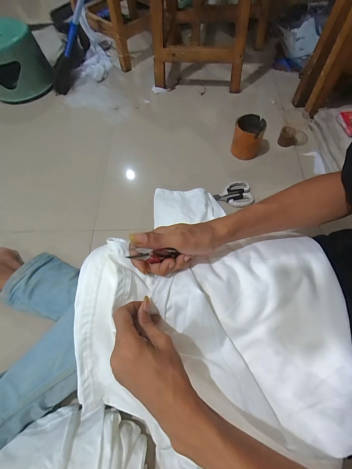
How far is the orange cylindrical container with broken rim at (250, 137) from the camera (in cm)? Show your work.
Edges: (253, 114), (244, 160)
Physical size ≈ 14.0 cm
Apparent size = √((253 − 244)² + (160 − 114)²) = 47 px
Focal length ≈ 220 px
Distance from the camera = focal length × physical size / apparent size = 220 × 14.0 / 47 = 65.5 cm
